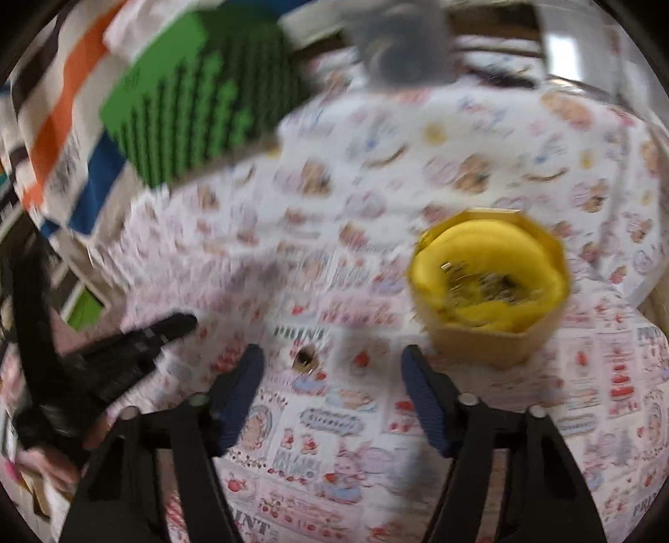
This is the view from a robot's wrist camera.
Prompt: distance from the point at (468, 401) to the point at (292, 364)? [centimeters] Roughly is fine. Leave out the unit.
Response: 15

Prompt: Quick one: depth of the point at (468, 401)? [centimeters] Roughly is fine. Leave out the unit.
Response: 7

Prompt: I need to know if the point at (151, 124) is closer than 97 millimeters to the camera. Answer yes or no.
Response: No

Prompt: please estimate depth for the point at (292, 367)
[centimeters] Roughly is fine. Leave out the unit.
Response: 19

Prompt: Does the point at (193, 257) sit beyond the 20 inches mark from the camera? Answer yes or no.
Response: No

